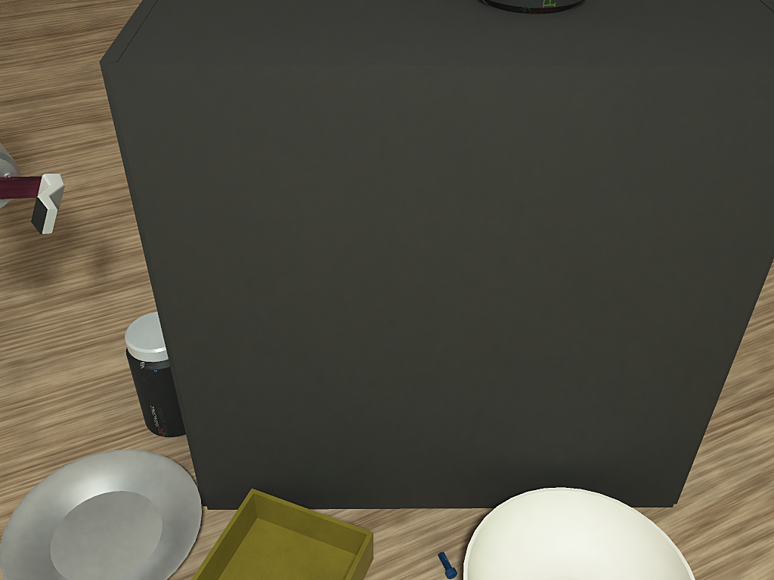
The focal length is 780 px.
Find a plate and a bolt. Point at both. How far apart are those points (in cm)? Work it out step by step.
Plate: pixel (104, 521), depth: about 67.2 cm
Bolt: pixel (447, 566), depth: about 63.7 cm
Difference in the image plane: about 29.5 cm
Depth difference = 67.2 - 63.7 = 3.5 cm
Distance = sqrt(difference in the image plane^2 + depth difference^2) = sqrt(29.5^2 + 3.5^2) = 29.7 cm
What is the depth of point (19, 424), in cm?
76.2
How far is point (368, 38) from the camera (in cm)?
46.4
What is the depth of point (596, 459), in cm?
64.9
